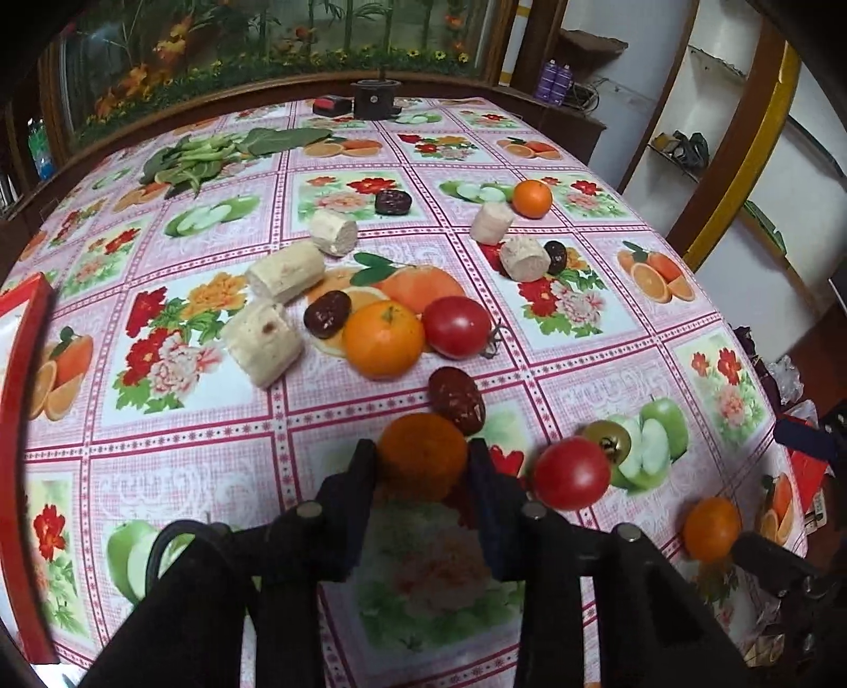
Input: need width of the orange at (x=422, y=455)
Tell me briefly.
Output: Somewhere near 30 millimeters.
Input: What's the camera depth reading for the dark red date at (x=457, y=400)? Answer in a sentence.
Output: The dark red date at (x=457, y=400) sits about 129 millimeters away.
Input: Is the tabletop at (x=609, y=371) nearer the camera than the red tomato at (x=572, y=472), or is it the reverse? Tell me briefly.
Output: Going with the red tomato.
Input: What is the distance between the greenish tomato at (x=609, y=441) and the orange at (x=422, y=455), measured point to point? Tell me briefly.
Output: Just about 86 millimeters.
